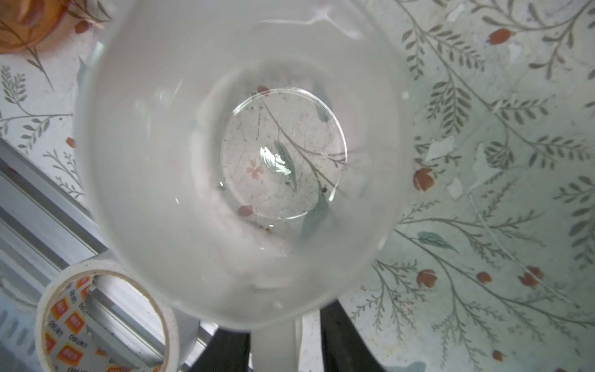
- the spot at (90, 221) camera depth: 148 millimeters
- the spot at (330, 321) depth value: 78 millimeters
- depth at the spot at (434, 31): 115 millimeters
- spatial distance the spot at (434, 31) to the spot at (407, 305): 150 millimeters
